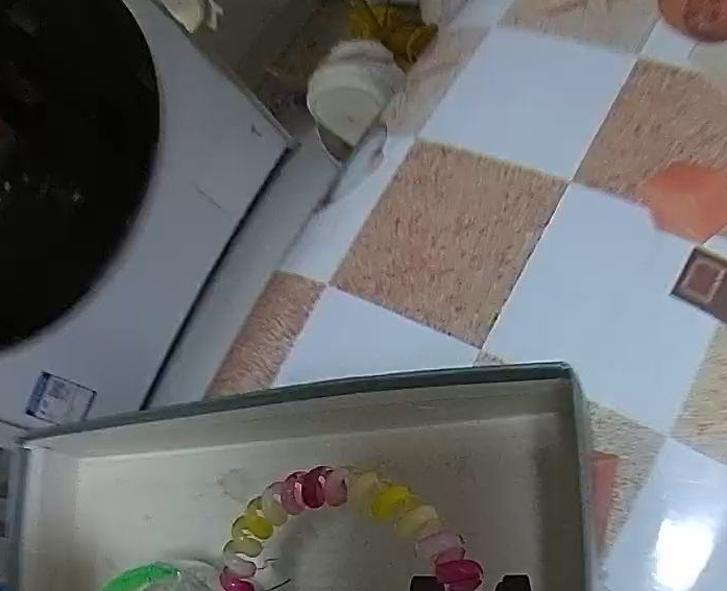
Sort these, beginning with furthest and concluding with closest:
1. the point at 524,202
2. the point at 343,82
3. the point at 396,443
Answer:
the point at 343,82 → the point at 524,202 → the point at 396,443

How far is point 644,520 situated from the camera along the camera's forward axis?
155 millimetres

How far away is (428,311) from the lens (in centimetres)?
21.0

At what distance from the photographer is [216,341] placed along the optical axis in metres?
0.996

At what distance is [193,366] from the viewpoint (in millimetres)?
995

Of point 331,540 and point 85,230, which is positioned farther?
point 85,230

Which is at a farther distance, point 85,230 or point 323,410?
point 85,230

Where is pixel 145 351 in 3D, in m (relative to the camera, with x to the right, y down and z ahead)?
(-0.336, 0.074, 0.950)

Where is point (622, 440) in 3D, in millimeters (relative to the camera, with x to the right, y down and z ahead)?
(73, 39, 167)

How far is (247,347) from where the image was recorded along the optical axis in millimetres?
237

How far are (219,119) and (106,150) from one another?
0.197 metres

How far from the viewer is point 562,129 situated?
219 mm

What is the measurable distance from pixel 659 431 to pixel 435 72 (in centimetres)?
17.0

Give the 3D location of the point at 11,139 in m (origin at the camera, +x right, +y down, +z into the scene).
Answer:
(-0.415, -0.203, 0.666)

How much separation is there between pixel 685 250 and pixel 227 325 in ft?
2.878

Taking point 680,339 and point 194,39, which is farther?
point 194,39

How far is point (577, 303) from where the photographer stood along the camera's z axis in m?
0.190

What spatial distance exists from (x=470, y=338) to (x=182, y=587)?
0.126 metres

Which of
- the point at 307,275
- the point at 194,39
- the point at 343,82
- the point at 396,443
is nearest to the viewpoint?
the point at 396,443

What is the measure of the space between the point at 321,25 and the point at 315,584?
1.234m

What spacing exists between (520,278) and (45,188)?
0.706m

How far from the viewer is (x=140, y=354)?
94.4 cm

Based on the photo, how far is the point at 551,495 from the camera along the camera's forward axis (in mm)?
164
